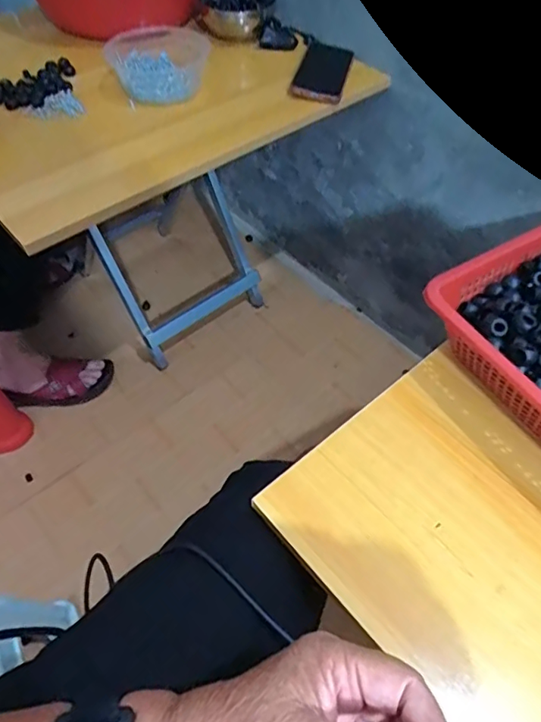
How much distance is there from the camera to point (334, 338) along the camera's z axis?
1126mm

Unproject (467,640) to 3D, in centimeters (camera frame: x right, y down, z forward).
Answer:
(12.7, 17.9, 33.0)

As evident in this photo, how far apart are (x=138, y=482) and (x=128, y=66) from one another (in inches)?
26.75

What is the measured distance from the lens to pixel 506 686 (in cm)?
31.5

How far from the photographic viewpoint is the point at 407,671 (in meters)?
0.25

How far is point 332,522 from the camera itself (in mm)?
373

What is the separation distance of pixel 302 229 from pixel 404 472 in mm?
898

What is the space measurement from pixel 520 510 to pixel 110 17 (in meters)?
1.00

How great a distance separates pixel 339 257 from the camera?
1.16m

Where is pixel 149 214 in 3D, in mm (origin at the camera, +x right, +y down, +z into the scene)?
(-293, -355, 1241)

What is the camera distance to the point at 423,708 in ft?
0.78

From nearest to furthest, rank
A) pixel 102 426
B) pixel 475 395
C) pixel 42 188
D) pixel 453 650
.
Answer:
pixel 453 650 → pixel 475 395 → pixel 42 188 → pixel 102 426

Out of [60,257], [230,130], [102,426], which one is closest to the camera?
[230,130]

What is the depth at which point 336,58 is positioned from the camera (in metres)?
0.81

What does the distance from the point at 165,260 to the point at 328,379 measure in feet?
1.69

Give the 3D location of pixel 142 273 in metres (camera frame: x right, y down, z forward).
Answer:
(-0.308, -0.209, 1.231)

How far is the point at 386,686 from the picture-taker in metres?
0.24

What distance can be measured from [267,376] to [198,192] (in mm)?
528

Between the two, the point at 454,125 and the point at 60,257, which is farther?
the point at 60,257

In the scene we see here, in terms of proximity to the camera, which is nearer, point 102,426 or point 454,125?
point 454,125

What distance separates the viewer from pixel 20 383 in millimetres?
923

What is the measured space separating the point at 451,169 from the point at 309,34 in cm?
33.9
